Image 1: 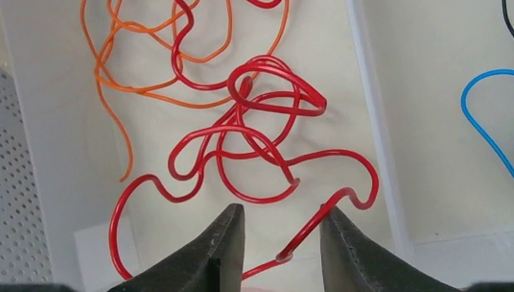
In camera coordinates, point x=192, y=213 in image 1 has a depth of 8.6 in.
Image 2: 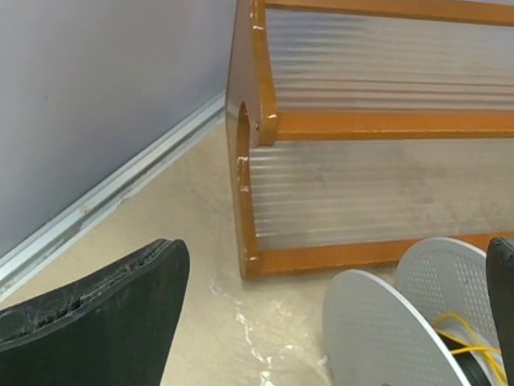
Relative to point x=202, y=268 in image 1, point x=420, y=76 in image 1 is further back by 3.5 in.
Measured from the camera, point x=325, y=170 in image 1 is 7.6 in away.
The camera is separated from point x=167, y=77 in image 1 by 8.6 in.
